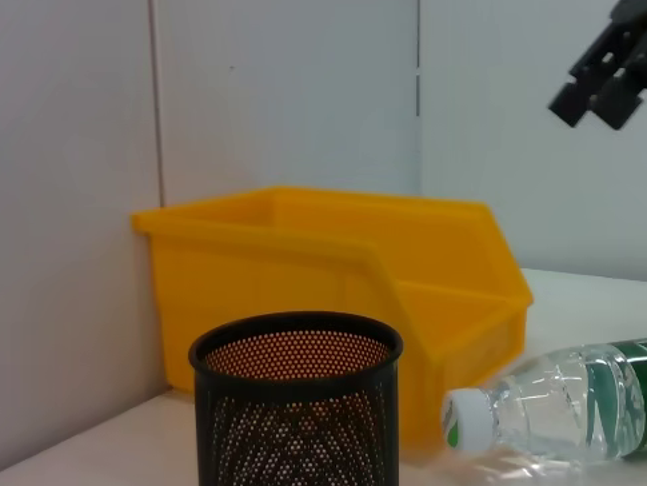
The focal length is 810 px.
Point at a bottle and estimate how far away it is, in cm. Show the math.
Pixel: (594, 402)
Opposite edges: (595, 345), (611, 458)
Apparent size = sqrt((611 - 595)**2 + (458 - 345)**2) = 114 px
Actual size ~ 5.8 cm
Distance = focal length * actual size / apparent size = 810 * 5.8 / 114 = 41.2 cm
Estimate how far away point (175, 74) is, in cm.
54.3
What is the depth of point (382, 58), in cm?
81.3
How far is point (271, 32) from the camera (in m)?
0.637
